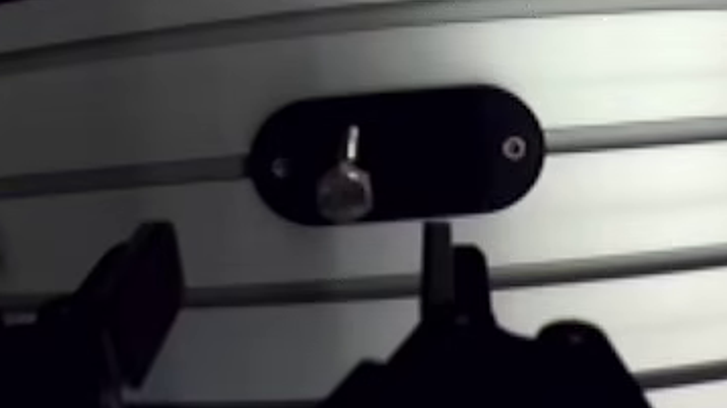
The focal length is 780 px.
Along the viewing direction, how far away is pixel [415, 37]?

Approx. 27.2cm

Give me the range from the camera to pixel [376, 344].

Approx. 29.9cm

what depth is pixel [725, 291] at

Approx. 28.2cm

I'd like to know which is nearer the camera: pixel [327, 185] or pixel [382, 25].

Pixel [327, 185]

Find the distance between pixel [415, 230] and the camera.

Approx. 28.8cm

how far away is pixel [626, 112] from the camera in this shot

Approx. 27.0cm

